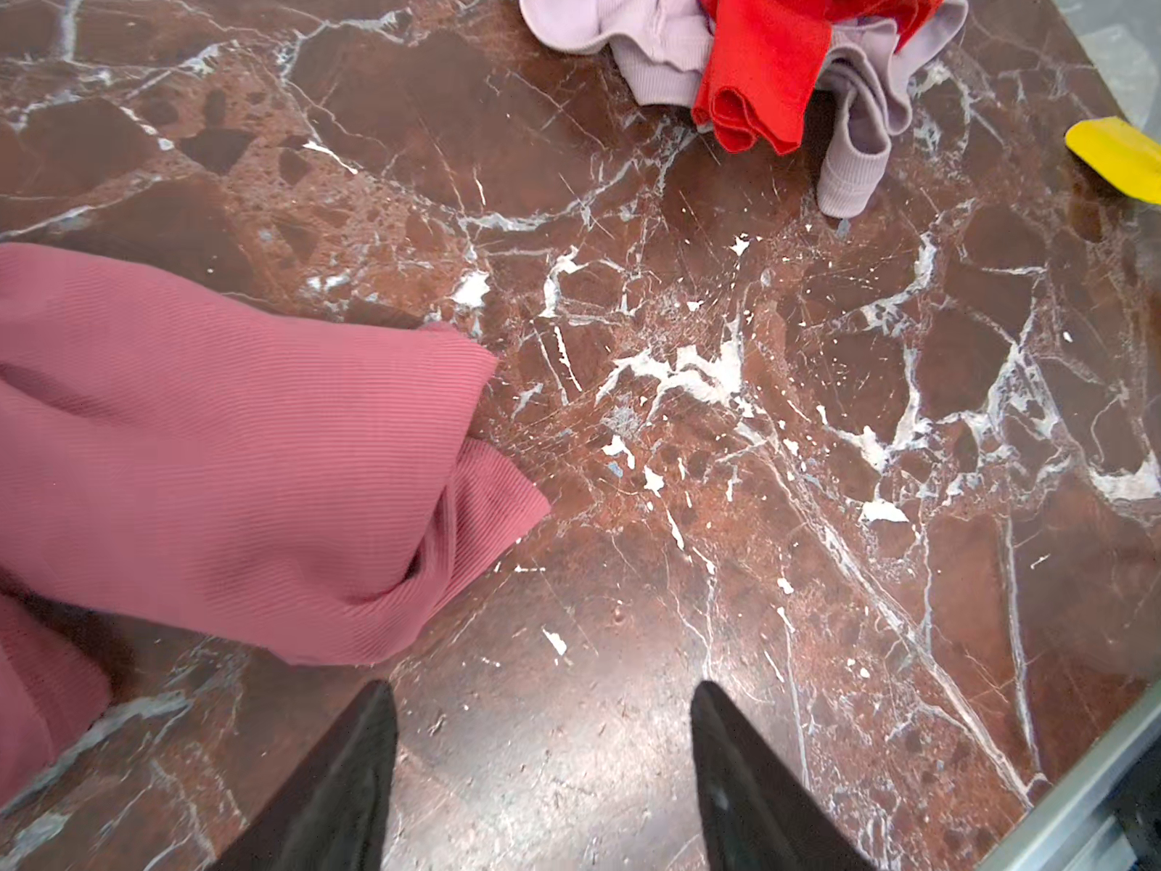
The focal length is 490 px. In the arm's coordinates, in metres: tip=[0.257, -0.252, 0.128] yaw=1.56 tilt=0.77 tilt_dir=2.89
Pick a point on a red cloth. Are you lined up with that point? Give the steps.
Red cloth: pixel (772, 41)
Going straight down, the gripper lands at: (481, 643)
Offset right in the image ~ 0.131 m
Offset up in the image ~ 0.266 m
Image right, in the arm's axes = (cos(yaw), sin(yaw)) = (cos(1.56), sin(1.56)) = (0.011, 1.000)
Image up, in the arm's axes = (-sin(yaw), cos(yaw)) = (-1.000, 0.011)
Move = offset right * image right + offset up * image up = 0.131 * (0.011, 1.000) + 0.266 * (-1.000, 0.011) = (-0.265, 0.134) m
Goal = tip + move = (0.257, -0.252) + (-0.265, 0.134) = (-0.008, -0.118) m
Length of the move = sqrt((-0.265)**2 + 0.134**2) = 0.297 m
Lined up (within 0.02 m)? 0.297 >= 0.02, so no
